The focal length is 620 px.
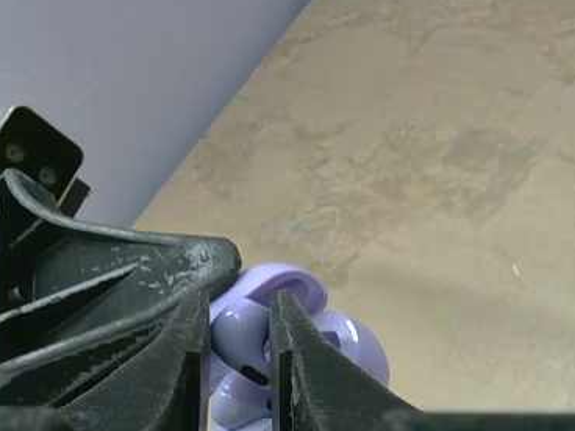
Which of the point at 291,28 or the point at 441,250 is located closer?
the point at 441,250

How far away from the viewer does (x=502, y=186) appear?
1.451 ft

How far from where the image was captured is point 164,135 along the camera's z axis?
2.396 feet

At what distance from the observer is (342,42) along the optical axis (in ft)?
2.236

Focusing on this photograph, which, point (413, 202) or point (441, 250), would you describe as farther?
point (413, 202)

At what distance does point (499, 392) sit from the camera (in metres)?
0.351

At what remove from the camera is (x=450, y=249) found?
432mm

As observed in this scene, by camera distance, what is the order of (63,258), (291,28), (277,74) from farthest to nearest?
(291,28) → (277,74) → (63,258)

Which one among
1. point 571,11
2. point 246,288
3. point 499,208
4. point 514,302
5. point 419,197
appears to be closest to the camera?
point 246,288

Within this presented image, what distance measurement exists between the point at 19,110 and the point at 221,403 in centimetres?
17.3

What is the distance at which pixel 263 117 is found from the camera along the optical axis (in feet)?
2.205

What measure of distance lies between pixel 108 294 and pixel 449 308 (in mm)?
277

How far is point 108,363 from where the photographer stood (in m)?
0.166

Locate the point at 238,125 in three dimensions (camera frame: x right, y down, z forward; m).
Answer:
(-0.056, -0.100, 0.692)

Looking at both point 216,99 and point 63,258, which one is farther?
point 216,99

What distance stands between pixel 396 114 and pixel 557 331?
25.8cm

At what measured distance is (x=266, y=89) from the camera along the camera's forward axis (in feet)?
2.322

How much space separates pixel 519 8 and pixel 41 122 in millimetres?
448

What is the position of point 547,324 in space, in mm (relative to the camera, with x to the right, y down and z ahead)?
(150, 63, 362)

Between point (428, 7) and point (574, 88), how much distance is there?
0.217 meters

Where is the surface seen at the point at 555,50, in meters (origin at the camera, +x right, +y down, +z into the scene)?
(0.210, -0.129, 0.500)

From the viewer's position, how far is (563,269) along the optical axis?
1.244 feet

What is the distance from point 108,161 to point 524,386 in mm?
505
